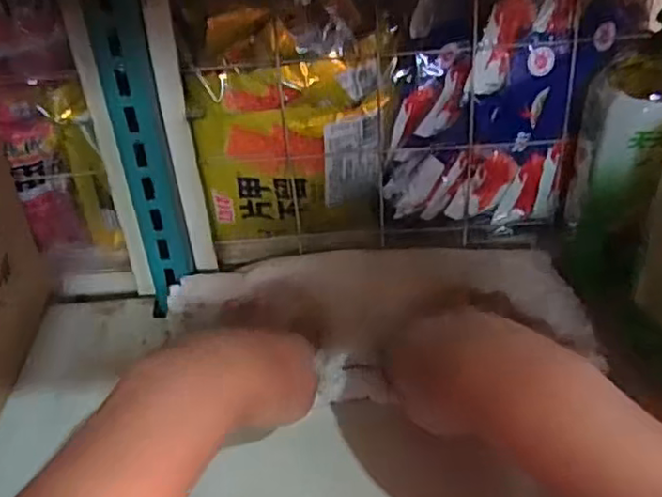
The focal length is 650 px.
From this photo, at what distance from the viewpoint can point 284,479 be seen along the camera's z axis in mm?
370

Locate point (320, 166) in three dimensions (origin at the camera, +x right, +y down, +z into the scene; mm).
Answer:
(-8, -62, 494)

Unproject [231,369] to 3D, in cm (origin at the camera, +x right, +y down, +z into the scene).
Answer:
(-4.5, 5.5, 29.4)

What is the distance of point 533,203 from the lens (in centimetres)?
51.4

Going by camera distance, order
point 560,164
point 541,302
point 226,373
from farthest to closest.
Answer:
1. point 560,164
2. point 541,302
3. point 226,373

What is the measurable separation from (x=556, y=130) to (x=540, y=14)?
8.5cm

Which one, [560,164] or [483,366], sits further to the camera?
[560,164]

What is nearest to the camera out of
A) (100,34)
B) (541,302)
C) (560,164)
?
(100,34)

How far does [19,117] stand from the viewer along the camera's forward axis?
47.4 cm

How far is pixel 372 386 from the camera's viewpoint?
0.41 m

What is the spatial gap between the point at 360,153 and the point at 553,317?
0.598 feet

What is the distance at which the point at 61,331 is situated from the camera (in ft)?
1.57

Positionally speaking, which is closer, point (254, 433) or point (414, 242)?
point (254, 433)

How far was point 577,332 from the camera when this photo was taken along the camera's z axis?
1.391 ft

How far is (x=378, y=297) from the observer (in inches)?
18.82

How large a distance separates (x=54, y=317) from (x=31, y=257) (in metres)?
0.05

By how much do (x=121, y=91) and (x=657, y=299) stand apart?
35.6 centimetres

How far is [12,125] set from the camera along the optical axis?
472 millimetres

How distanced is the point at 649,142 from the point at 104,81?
34.5 cm

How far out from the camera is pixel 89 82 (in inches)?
16.60

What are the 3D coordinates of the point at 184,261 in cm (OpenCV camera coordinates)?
(-11.3, 1.0, 49.4)

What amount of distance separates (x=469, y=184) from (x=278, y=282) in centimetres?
16.6
